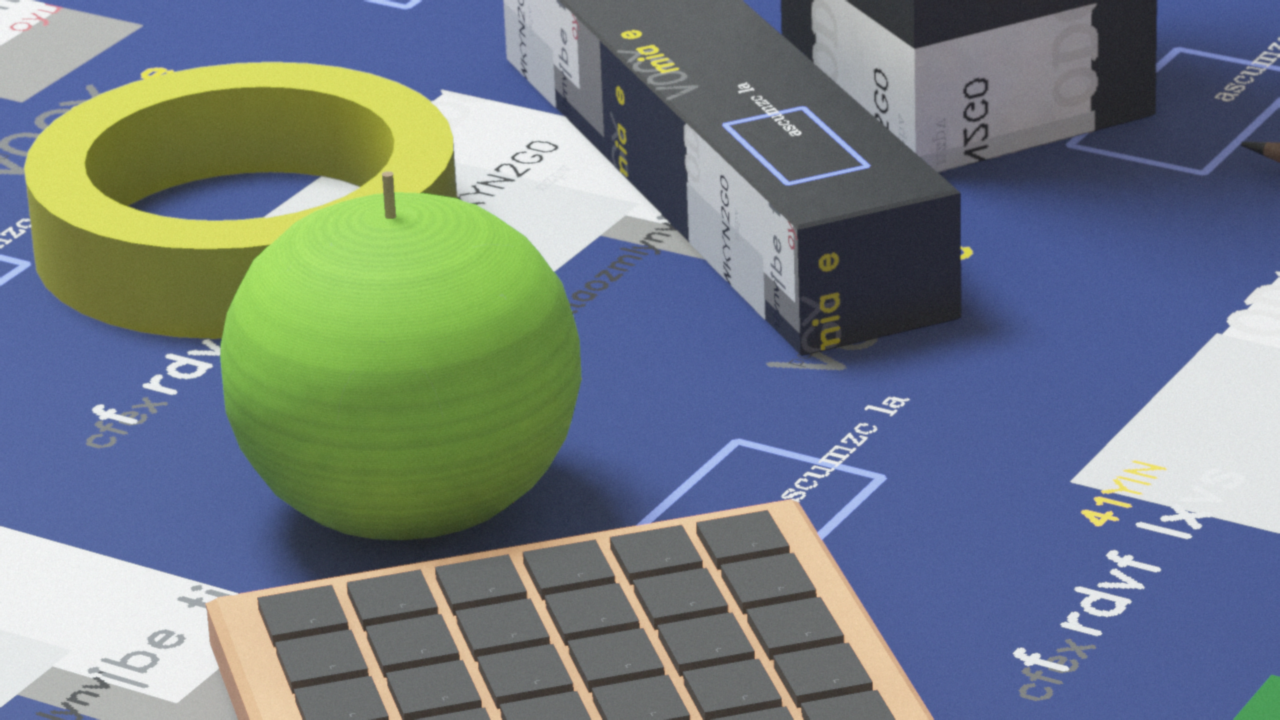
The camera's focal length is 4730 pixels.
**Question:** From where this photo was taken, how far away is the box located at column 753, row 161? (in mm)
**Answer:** 1120 millimetres

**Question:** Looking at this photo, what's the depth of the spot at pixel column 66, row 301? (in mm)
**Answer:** 1142 millimetres

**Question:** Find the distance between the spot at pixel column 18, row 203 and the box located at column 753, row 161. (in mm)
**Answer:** 198 millimetres

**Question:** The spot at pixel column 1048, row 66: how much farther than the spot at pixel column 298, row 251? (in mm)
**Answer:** 178 millimetres

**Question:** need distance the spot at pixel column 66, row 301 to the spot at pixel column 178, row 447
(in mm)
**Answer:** 80 millimetres

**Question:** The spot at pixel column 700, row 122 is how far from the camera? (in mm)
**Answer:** 1140 millimetres

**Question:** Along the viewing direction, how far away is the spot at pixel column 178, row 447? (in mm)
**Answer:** 1078 millimetres

